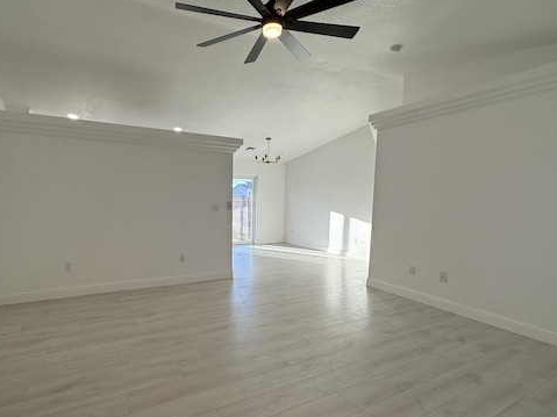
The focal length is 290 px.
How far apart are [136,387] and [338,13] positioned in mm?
3735

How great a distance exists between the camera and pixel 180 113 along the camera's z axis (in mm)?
5112

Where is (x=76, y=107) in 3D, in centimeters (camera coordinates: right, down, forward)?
(-341, -168, 453)

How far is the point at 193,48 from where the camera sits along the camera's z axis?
144 inches

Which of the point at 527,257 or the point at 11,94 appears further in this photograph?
the point at 11,94

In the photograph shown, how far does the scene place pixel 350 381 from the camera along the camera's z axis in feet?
6.42

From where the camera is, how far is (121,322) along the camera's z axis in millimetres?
2663

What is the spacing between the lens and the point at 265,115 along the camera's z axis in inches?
228

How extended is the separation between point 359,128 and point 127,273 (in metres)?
5.98

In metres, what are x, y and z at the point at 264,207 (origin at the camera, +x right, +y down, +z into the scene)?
(-0.52, 0.01, 9.15)

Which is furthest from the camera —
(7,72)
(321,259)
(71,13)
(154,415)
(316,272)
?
(321,259)

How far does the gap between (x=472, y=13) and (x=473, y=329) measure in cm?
302

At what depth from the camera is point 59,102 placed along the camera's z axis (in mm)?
4344

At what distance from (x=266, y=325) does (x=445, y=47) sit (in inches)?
148

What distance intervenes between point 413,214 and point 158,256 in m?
3.57

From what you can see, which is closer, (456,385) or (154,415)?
(154,415)

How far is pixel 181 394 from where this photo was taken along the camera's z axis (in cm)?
167

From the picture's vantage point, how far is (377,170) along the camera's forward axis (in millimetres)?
4464

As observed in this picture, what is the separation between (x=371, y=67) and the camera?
4.42 m

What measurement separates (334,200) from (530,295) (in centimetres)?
505

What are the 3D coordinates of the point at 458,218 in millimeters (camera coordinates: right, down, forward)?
(2017, 147, 3552)

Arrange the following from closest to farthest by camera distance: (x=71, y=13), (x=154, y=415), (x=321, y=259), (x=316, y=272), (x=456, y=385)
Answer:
1. (x=154, y=415)
2. (x=456, y=385)
3. (x=71, y=13)
4. (x=316, y=272)
5. (x=321, y=259)

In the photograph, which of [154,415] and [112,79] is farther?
[112,79]
